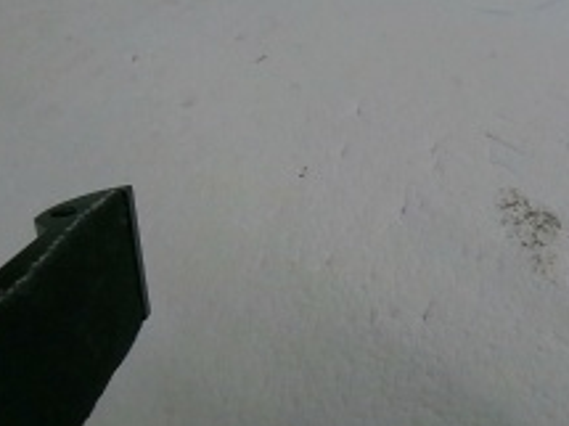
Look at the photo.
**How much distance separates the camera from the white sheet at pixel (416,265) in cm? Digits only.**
15

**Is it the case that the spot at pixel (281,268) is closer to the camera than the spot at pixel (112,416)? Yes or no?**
No

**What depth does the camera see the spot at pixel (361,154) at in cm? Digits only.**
18

